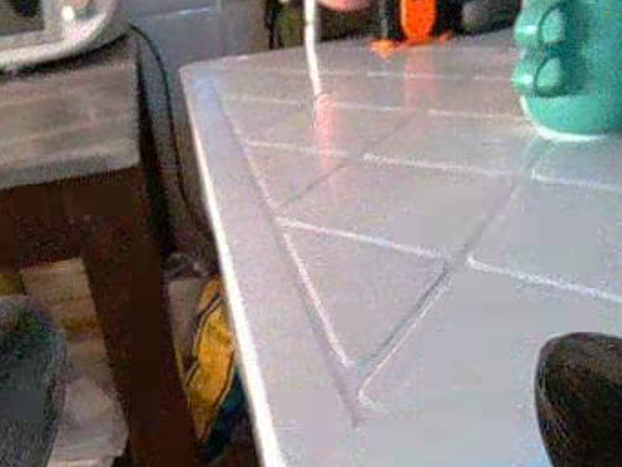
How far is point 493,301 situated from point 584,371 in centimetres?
19.3

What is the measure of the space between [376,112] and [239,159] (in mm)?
127

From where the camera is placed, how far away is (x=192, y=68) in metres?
0.83

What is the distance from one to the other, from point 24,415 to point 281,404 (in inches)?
6.10

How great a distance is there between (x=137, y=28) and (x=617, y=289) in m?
0.98

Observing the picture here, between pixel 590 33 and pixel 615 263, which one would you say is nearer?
pixel 615 263

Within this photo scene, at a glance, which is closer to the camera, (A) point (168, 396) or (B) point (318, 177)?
(B) point (318, 177)

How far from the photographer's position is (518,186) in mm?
388

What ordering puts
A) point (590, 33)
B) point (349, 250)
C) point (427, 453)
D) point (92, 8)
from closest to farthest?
point (427, 453) < point (349, 250) < point (590, 33) < point (92, 8)

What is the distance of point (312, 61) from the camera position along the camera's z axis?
0.77m

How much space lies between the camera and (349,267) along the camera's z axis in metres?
0.32

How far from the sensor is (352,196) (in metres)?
0.40

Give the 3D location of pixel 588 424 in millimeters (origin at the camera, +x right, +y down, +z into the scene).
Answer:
(34, 23, 91)

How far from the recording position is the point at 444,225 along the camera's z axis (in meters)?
0.35

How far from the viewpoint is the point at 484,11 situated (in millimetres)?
795

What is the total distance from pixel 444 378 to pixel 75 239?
425mm

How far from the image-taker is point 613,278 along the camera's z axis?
0.960ft

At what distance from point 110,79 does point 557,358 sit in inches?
29.52

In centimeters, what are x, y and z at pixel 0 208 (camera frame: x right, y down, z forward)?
(-24.1, -2.0, 56.1)

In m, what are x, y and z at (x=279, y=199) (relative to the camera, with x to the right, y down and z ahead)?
(-0.017, -0.018, 0.406)

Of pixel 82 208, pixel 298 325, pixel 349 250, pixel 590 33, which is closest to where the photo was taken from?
pixel 298 325

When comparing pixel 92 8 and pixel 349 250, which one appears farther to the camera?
pixel 92 8

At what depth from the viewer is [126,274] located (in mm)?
613
